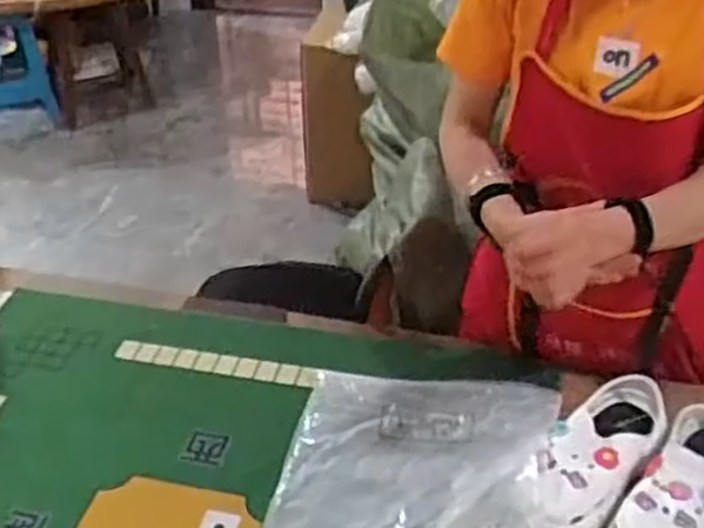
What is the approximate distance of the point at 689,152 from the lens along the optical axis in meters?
0.877

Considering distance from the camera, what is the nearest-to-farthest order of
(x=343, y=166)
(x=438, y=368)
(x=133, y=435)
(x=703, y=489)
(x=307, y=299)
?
(x=703, y=489)
(x=133, y=435)
(x=438, y=368)
(x=307, y=299)
(x=343, y=166)

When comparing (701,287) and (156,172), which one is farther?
(156,172)

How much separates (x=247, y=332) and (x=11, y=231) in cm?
142.9

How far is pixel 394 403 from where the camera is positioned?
1041 millimetres

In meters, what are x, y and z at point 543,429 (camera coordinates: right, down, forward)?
(0.219, 0.191, 0.975)

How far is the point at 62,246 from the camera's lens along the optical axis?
2.313 metres

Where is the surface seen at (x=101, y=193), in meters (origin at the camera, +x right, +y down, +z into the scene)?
(-0.701, -0.195, 2.370)

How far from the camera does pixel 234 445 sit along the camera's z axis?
1.015m

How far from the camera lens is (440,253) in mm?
1235

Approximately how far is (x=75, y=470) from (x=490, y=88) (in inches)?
25.97

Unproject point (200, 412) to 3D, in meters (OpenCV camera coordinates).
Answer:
(-0.196, 0.191, 1.075)

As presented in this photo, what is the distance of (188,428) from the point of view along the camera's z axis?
3.452 feet

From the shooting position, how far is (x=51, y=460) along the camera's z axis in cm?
102.1

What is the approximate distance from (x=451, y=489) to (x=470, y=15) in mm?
515

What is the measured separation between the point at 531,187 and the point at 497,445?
299 millimetres

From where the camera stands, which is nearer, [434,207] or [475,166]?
[475,166]

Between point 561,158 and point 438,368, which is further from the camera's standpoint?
point 438,368

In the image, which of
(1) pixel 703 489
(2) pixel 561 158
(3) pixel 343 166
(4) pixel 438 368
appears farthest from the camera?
(3) pixel 343 166

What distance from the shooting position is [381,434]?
1019mm

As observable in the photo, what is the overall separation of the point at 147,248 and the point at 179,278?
0.412 feet

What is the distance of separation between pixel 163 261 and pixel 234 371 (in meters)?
1.168

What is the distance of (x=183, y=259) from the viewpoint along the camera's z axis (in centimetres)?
223.0
